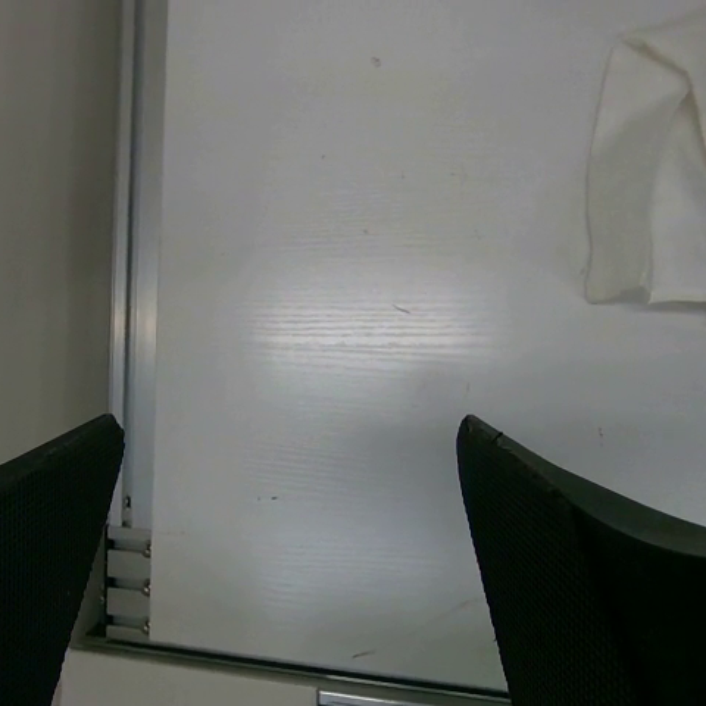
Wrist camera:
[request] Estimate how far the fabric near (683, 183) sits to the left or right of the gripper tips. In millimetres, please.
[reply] Right: 233 millimetres.
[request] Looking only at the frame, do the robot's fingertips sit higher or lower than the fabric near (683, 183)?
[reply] Lower.
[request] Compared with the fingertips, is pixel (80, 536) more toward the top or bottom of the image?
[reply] Bottom.
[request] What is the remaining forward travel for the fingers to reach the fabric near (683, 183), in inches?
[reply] About 8.9 inches.
